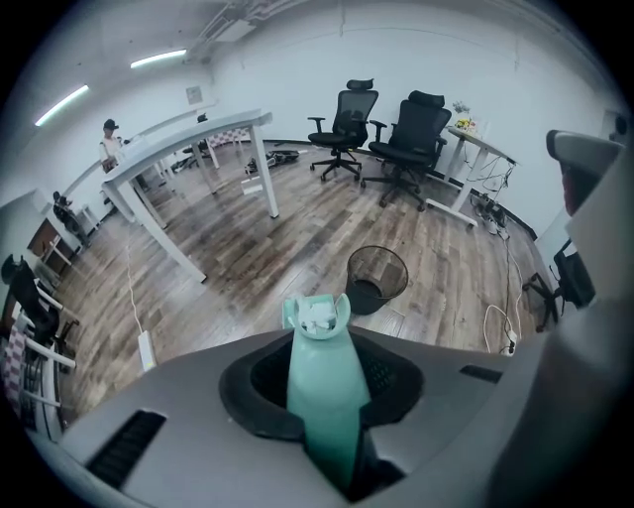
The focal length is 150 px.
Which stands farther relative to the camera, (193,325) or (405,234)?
(405,234)

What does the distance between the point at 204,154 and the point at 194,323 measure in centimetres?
437.5

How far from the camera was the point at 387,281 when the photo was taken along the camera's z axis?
0.778 m

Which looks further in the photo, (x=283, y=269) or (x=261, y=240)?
(x=261, y=240)

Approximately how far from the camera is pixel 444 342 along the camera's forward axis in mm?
544

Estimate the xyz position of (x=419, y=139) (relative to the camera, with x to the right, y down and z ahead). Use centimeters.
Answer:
(97.2, -107.7, 104.9)

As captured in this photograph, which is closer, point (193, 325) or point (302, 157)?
point (193, 325)

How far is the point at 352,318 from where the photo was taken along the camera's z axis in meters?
0.666

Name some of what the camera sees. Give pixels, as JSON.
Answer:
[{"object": "handle", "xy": [325, 398]}, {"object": "mesh trash can", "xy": [376, 279]}, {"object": "pan", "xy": [319, 316]}]

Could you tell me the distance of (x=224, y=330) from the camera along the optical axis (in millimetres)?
627

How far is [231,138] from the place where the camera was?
2.136 metres

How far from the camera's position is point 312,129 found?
246.8 cm

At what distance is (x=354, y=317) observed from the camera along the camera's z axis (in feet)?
2.194

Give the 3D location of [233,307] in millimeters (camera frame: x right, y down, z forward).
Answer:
(-445, 289, 708)

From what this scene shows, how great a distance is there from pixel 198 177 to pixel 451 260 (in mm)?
3553

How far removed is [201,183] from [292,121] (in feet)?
7.256

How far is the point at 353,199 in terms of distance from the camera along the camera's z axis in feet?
4.277

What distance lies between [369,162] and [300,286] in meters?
2.180
